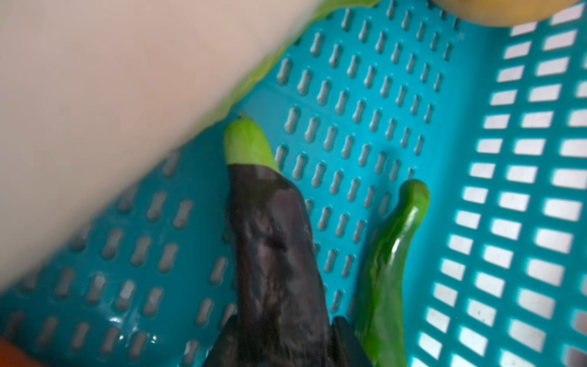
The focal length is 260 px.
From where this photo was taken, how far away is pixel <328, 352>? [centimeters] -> 6.6 centimeters
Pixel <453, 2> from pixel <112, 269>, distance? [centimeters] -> 16.8 centimeters
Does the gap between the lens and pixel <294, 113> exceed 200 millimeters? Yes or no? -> no
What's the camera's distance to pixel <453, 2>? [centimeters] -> 11.5 centimeters
